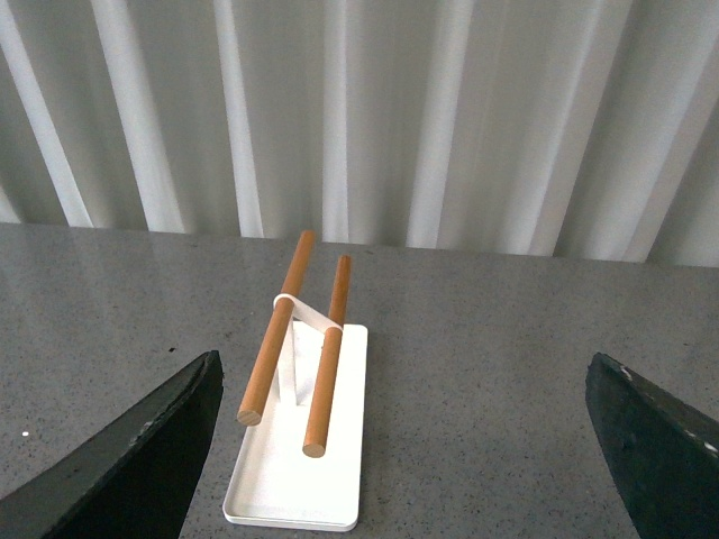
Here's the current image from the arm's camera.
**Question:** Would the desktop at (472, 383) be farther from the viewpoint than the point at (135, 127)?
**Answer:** No.

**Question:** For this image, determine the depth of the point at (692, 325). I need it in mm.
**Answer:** The point at (692, 325) sits about 595mm away.

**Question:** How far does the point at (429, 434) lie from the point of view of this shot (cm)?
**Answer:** Roughly 42.5cm from the viewpoint.

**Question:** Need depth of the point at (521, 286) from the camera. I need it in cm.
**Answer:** That's 65.4cm.

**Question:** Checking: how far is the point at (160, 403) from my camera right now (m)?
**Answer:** Roughly 0.079m.

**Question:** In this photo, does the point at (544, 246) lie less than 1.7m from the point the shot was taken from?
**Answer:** Yes.

